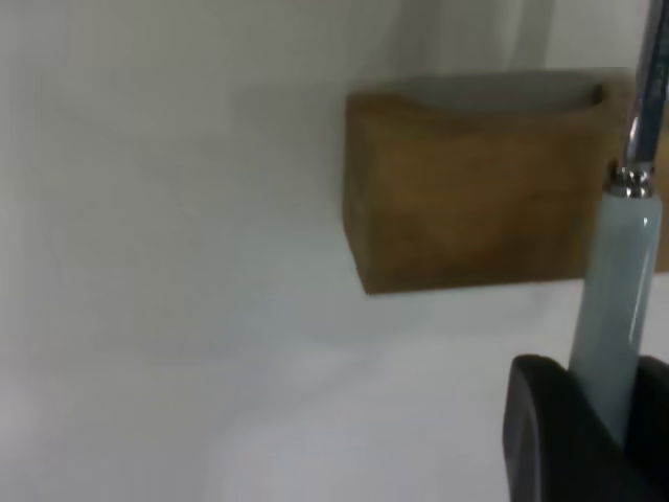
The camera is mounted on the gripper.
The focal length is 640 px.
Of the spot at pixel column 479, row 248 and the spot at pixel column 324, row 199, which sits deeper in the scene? The spot at pixel column 324, row 199.
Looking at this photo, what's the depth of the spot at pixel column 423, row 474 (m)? 0.202 meters.
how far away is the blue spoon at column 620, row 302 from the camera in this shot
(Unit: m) 0.110 meters.
